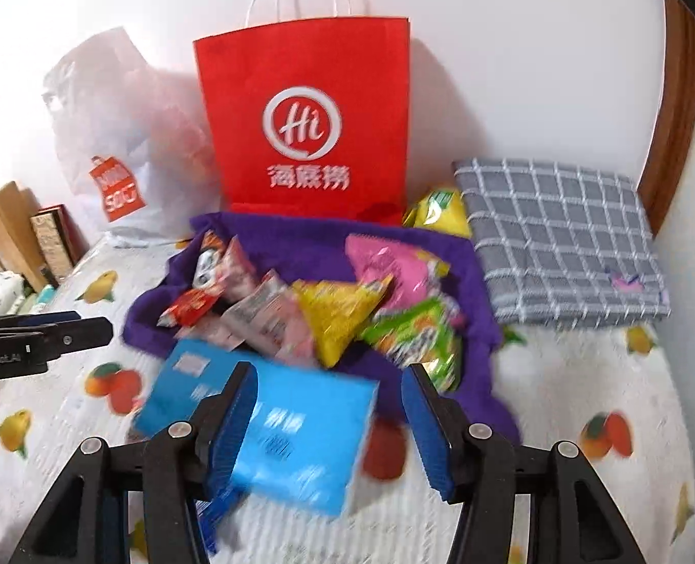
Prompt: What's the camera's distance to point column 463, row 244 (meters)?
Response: 0.341m.

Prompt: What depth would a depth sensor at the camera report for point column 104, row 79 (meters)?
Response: 0.220m.

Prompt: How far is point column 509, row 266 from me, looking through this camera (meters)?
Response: 0.304m.

